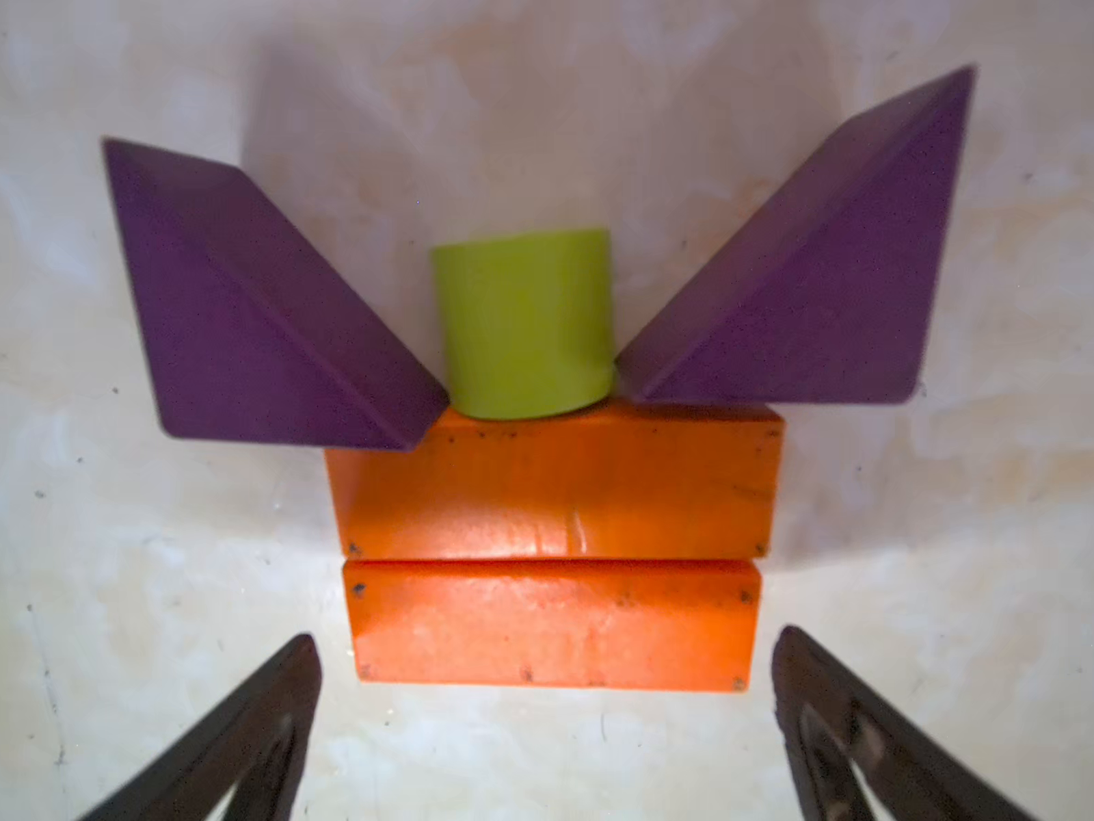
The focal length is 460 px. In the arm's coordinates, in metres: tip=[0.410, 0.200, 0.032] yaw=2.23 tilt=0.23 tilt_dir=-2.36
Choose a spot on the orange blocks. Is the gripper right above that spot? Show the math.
Orange blocks: pixel (553, 497)
Going straight down, the gripper lands at: (539, 644)
Offset right in the image ≈ 0.004 m
Offset up in the image ≈ 0.034 m
Image right, in the arm's axes = (cos(yaw), sin(yaw)) = (cos(2.23), sin(2.23)) = (-0.612, 0.790)
Image up, in the arm's axes = (-sin(yaw), cos(yaw)) = (-0.790, -0.612)
Move = offset right * image right + offset up * image up = 0.004 * (-0.612, 0.790) + 0.034 * (-0.790, -0.612) = (-0.029, -0.018) m
New position = tip + move = (0.410, 0.200) + (-0.029, -0.018) = (0.381, 0.182) m
Length of the move = sqrt((-0.029)^2 + (-0.018)^2) = 0.034 m
Lined up (within 0.02 m)? 0.034 >= 0.02, so no
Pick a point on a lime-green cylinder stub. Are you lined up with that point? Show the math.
Lime-green cylinder stub: pixel (519, 323)
Going straight down, the gripper lands at: (539, 644)
Offset right in the image ≈ -0.003 m
Offset up in the image ≈ 0.066 m
Image right, in the arm's axes = (cos(yaw), sin(yaw)) = (cos(2.23), sin(2.23)) = (-0.612, 0.790)
Image up, in the arm's axes = (-sin(yaw), cos(yaw)) = (-0.790, -0.612)
Move = offset right * image right + offset up * image up = -0.003 * (-0.612, 0.790) + 0.066 * (-0.790, -0.612) = (-0.050, -0.043) m
New position = tip + move = (0.410, 0.200) + (-0.050, -0.043) = (0.360, 0.157) m
Length of the move = sqrt((-0.050)^2 + (-0.043)^2) = 0.066 m
Lined up (within 0.02 m)? 0.066 >= 0.02, so no
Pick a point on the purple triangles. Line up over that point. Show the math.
Purple triangles: pixel (247, 313)
Going straight down, the gripper lands at: (539, 644)
Offset right in the image ≈ -0.044 m
Offset up in the image ≈ 0.068 m
Image right, in the arm's axes = (cos(yaw), sin(yaw)) = (cos(2.23), sin(2.23)) = (-0.612, 0.790)
Image up, in the arm's axes = (-sin(yaw), cos(yaw)) = (-0.790, -0.612)
Move = offset right * image right + offset up * image up = -0.044 * (-0.612, 0.790) + 0.068 * (-0.790, -0.612) = (-0.027, -0.076) m
New position = tip + move = (0.410, 0.200) + (-0.027, -0.076) = (0.383, 0.124) m
Length of the move = sqrt((-0.027)^2 + (-0.076)^2) = 0.081 m
Lined up already (within 0.02 m)? 0.081 >= 0.02, so no
